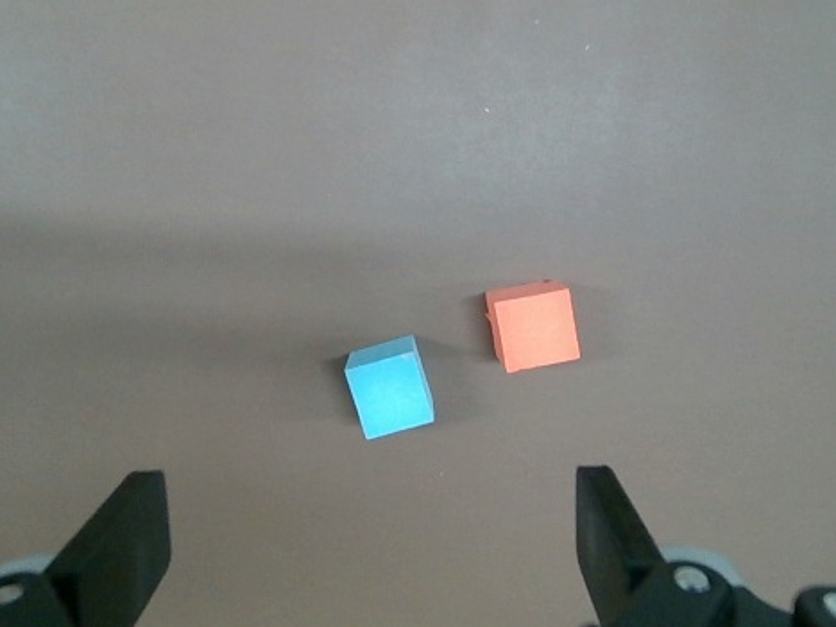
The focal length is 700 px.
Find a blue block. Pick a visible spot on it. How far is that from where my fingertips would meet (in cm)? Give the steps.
Where the fingertips would meet: at (373, 477), depth ≈ 16.4 cm
Blue block: at (385, 375), depth ≈ 56.1 cm
Ahead = object depth − fingertip depth = 56.1 − 16.4 = 39.7 cm
Right of the fingertips ≈ -1.6 cm
Down from the fingertips ≈ 6.2 cm
Distance = √(ahead² + right² + down²) = √(39.7² + (-1.6)² + 6.2²) = 40.2 cm
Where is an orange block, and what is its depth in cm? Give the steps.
Position in the image: (532, 316)
Opposite edges: (492, 333), (573, 318)
Size in the image = √((573 − 492)² + (333 − 318)²) = 82 px
Actual size ≈ 6.6 cm
Depth = focal length × actual size ÷ size in the image = 700 × 6.6 ÷ 82 = 56.3 cm
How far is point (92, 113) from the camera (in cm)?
59.6
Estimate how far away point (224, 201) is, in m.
0.604
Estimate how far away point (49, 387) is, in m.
0.613
